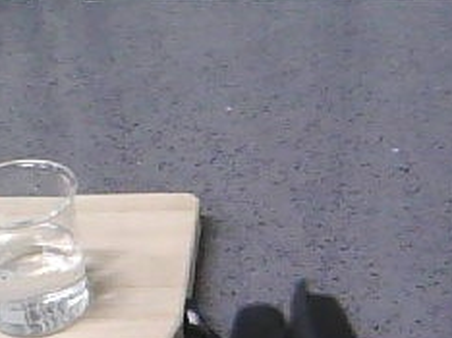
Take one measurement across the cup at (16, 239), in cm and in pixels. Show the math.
Real size ~ 7.5 cm
Endpoints: (8, 162), (28, 337)
Apparent size = sqrt((28 - 8)**2 + (337 - 162)**2) = 176 px
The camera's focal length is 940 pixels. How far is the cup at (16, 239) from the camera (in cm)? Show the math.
Distance from the camera = focal length * real size / apparent size = 940 * 7.5 / 176 = 40.1 cm
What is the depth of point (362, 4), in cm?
77.8
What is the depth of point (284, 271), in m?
0.475
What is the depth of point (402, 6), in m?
0.772
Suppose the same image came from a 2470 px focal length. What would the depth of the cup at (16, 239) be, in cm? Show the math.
Distance from the camera = focal length * real size / apparent size = 2470 * 7.5 / 176 = 105.3 cm
